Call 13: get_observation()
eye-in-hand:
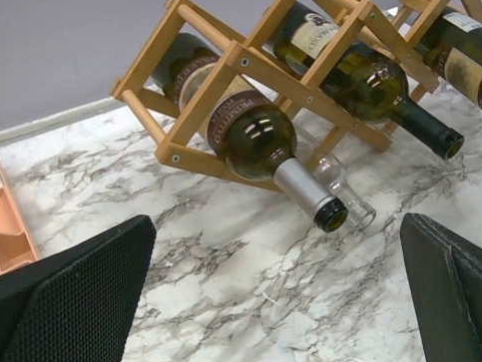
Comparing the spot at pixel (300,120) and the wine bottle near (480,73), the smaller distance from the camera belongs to the wine bottle near (480,73).
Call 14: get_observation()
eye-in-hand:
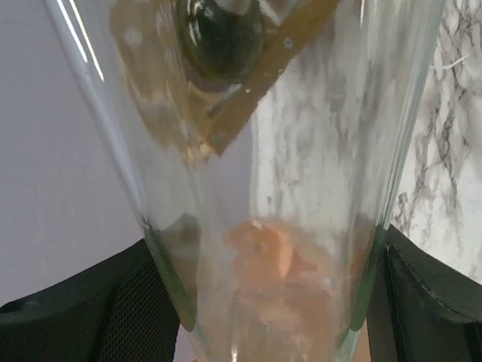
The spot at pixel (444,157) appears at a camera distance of 306 mm.
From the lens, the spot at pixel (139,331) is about 91 mm away.
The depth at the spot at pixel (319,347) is 109 mm.
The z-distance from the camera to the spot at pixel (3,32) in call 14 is 593 mm.
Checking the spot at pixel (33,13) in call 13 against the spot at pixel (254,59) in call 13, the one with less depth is the spot at pixel (254,59) in call 13.
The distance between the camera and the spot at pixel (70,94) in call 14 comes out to 626 mm.
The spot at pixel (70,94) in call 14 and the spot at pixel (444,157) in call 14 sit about 509 mm from each other.
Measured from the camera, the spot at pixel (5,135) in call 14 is 612 mm away.
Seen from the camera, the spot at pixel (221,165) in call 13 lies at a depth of 429 mm.
